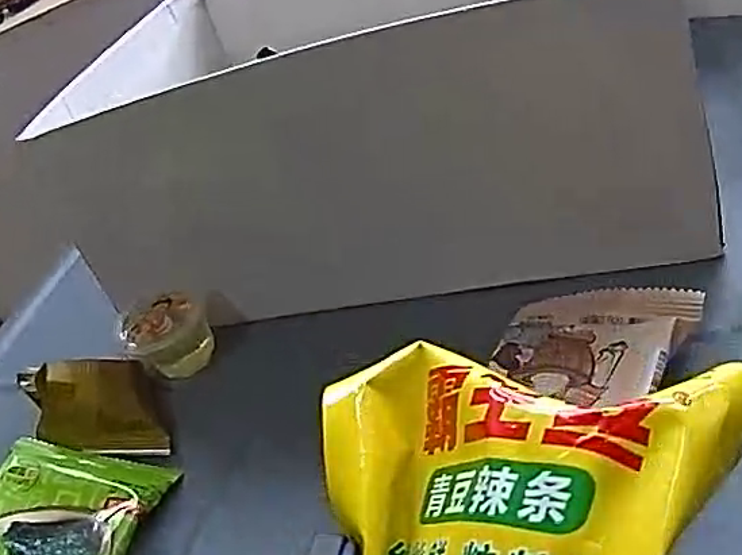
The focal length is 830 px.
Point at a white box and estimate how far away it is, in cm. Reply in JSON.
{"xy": [448, 119], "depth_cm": 29.6}
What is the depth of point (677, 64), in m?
0.269
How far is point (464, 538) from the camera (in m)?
0.099
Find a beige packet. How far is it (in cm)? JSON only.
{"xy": [598, 345], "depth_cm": 27.1}
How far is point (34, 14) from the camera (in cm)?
60.1
